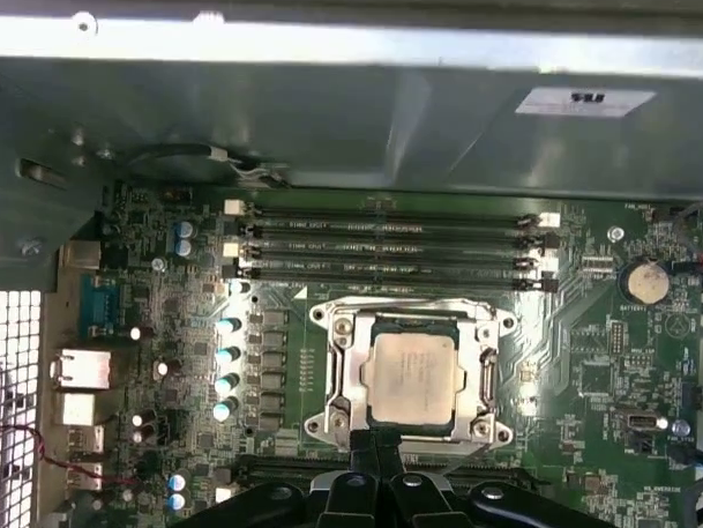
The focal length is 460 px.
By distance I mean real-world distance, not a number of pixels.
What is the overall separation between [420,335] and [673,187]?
131 millimetres

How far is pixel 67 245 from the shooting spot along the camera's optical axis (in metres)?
0.20

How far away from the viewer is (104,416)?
0.687ft

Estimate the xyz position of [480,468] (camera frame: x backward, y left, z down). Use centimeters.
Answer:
(-22.3, -6.4, 10.1)

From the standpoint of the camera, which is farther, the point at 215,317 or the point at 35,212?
the point at 215,317

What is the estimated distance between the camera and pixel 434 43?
8.2 centimetres

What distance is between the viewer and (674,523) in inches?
8.80

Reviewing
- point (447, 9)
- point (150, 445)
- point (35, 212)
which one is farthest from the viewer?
point (150, 445)

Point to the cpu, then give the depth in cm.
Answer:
(413, 371), 21.9 cm

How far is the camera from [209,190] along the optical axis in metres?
0.23

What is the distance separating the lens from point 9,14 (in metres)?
0.08

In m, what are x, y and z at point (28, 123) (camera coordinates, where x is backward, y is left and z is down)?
(-0.140, 0.100, -0.044)

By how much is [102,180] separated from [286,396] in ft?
0.42

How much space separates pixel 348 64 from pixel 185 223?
163 mm

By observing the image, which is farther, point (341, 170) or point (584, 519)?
point (341, 170)

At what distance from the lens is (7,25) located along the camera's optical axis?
0.08m

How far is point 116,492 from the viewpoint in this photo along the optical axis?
0.22m

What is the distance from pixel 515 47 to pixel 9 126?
14.0 cm

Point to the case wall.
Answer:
[349, 43]
